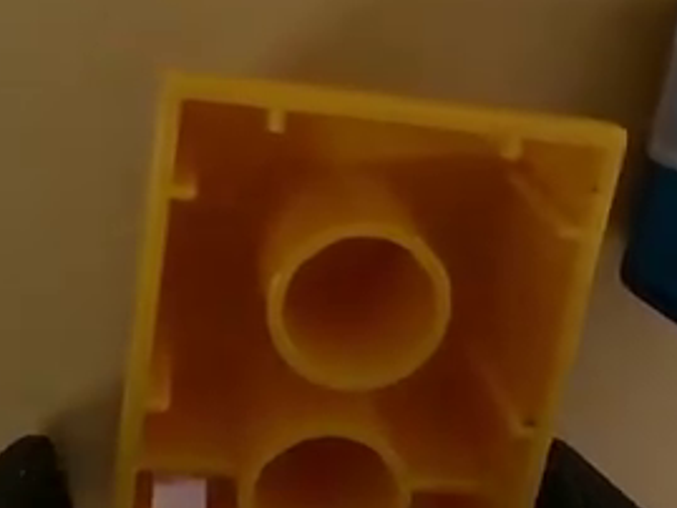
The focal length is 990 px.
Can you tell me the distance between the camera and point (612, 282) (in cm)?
10.0

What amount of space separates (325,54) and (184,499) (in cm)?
4.0

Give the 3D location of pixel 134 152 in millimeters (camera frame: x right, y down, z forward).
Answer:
(-19, -9, 88)

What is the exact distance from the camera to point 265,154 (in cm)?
7.4

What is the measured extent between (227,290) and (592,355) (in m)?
0.04

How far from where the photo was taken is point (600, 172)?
0.228ft

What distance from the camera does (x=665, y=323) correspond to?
0.336 ft

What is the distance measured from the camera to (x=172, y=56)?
0.09 meters

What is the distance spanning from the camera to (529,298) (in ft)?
0.25

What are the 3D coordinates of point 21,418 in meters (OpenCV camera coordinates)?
(-0.031, 0.016, 0.097)

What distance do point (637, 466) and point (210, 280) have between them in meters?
0.06

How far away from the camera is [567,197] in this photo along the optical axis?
7.2cm

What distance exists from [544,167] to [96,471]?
0.06 metres

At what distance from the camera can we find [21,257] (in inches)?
3.57

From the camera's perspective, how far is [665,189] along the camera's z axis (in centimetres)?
8.8

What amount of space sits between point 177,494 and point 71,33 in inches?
1.56

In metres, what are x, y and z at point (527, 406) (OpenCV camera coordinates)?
(0.014, 0.011, 0.076)
